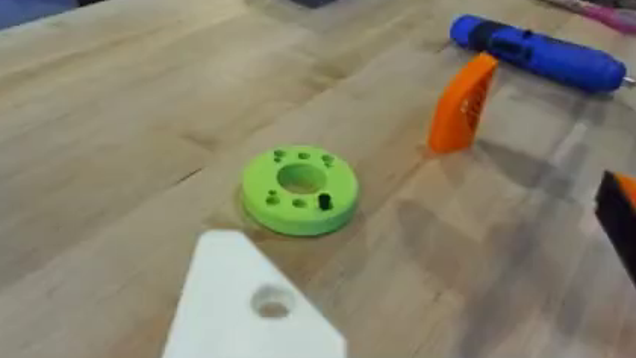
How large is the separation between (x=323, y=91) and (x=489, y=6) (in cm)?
38.5

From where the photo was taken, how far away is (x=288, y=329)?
10.3cm

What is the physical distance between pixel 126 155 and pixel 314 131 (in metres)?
0.16

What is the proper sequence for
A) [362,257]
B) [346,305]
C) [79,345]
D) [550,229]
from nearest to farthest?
[79,345], [346,305], [362,257], [550,229]

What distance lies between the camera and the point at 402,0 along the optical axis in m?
0.79

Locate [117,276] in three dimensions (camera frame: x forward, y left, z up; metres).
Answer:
(0.356, 0.126, -0.062)

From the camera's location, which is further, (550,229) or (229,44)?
(229,44)

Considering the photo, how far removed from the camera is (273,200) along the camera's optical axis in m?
0.40

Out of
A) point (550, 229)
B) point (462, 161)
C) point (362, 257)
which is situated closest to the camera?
point (362, 257)

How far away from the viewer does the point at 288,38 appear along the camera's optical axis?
65.1 cm

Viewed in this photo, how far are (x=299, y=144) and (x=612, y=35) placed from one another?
0.55 metres

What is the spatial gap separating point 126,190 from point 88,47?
0.786ft

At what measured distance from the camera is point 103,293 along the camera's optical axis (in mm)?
345

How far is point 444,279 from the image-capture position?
0.38 m

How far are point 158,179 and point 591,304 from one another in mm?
328

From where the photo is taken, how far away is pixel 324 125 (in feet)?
1.69

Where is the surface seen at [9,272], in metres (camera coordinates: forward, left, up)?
(0.351, 0.190, -0.057)

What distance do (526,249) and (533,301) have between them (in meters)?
0.05

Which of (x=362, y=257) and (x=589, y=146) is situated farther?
(x=589, y=146)

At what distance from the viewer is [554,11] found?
82.4 centimetres

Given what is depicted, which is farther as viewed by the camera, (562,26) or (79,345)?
(562,26)

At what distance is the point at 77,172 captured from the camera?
0.43m

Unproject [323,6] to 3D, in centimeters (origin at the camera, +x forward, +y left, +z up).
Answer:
(73.6, -0.8, 23.0)
